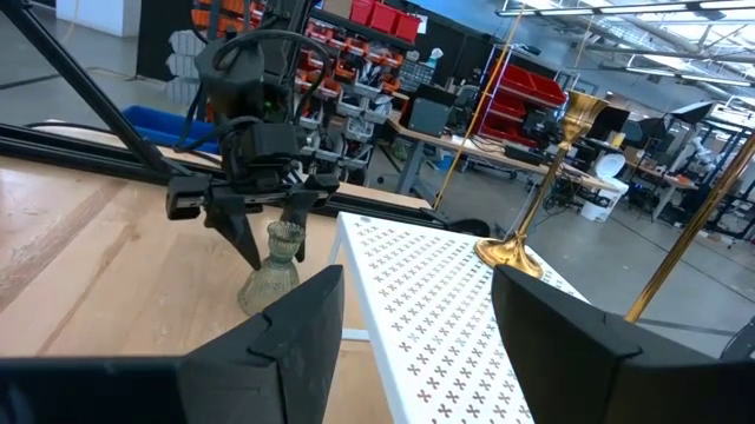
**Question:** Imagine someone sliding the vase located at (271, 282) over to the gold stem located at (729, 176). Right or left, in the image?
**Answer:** Right

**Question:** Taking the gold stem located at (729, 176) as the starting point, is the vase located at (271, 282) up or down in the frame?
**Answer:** Down

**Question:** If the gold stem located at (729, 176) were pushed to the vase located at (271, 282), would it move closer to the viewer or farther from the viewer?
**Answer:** Farther

